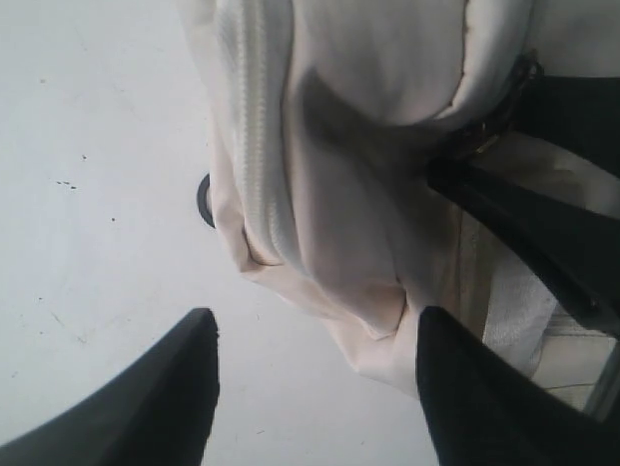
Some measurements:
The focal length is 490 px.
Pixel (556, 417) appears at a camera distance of 7.4 centimeters.
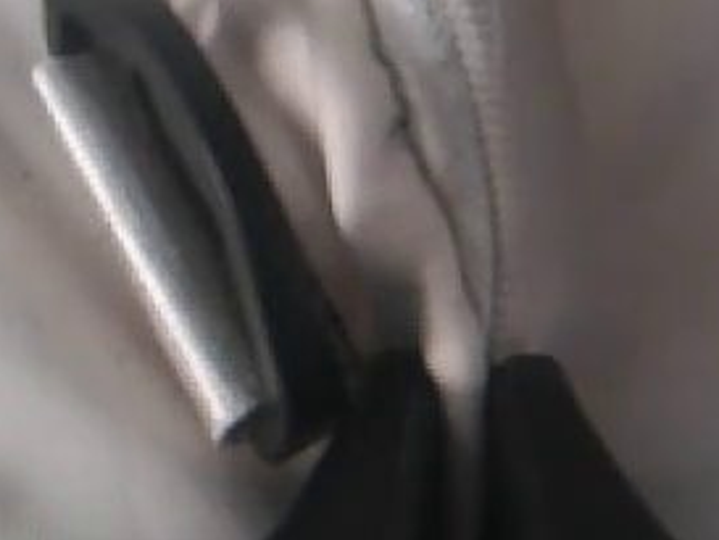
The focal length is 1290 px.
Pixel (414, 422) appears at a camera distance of 10.3 centimeters.
